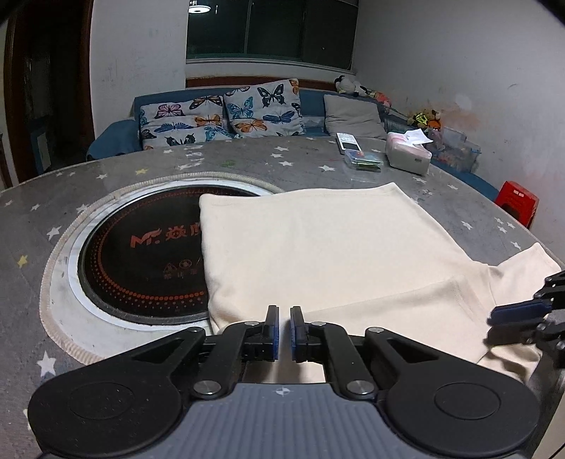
[request] How far apart, point to point, are the worktop at (247, 162) and the cream garment at (335, 247)? Give it in m.
[reply] The direct distance between the worktop at (247, 162) and the cream garment at (335, 247) works out to 0.25 meters.
[request] What depth does the camera see the worktop at (247, 162) at? Give it in m.
[reply] Along the camera's viewing axis, the worktop at (247, 162) is 0.42 meters out.
[request] distance from the round inset burner at (141, 254) to the spot at pixel (270, 105)? Give it in m.
[reply] The estimated distance from the spot at pixel (270, 105) to the round inset burner at (141, 254) is 1.89 meters.
[request] What's the z-distance of the round inset burner at (141, 254) from the camera? Give it in m.
[reply] The round inset burner at (141, 254) has a depth from the camera of 0.23 meters.
